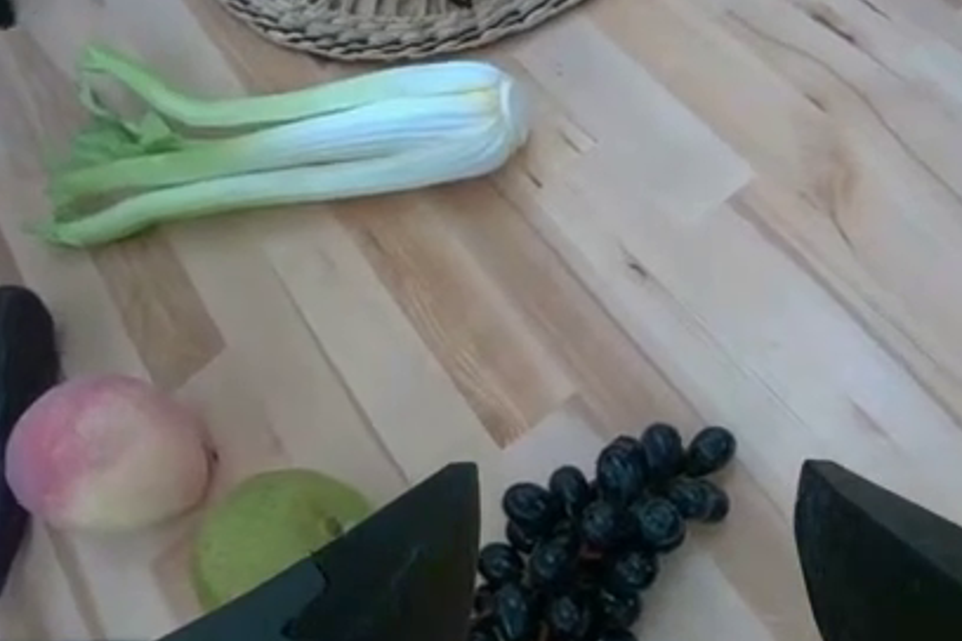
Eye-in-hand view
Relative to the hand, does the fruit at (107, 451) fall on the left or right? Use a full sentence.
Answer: The lateral correction needed for the fruit at (107, 451) is to the left.
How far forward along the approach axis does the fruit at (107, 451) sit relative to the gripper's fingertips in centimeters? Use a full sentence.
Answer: Along the tool axis, the fruit at (107, 451) sits beyond the tool tip by 20.0 cm.
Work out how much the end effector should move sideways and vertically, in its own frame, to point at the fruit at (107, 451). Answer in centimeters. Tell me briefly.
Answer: It's 21.4 cm left and 9.7 cm down.
